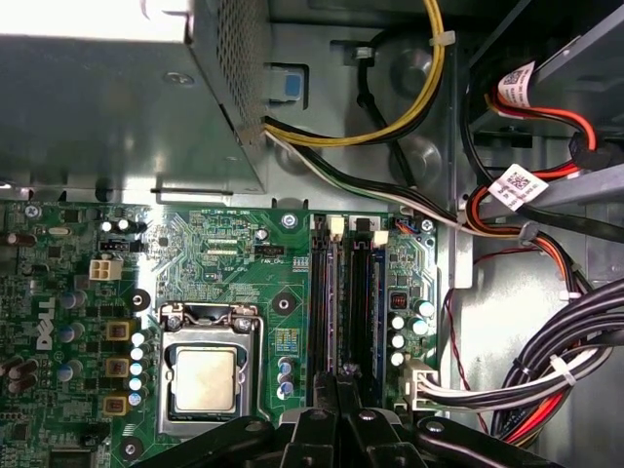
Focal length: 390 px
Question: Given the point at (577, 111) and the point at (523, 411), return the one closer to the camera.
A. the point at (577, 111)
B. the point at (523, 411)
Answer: B

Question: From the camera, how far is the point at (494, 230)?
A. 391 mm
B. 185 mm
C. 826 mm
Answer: B

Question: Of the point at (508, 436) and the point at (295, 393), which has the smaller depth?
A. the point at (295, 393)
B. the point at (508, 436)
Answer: B

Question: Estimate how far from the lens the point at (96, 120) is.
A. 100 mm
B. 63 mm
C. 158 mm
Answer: A

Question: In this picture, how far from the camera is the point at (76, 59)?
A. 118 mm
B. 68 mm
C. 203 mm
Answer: B

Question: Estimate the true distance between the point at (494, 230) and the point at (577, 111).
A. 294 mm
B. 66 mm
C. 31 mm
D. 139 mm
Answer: B

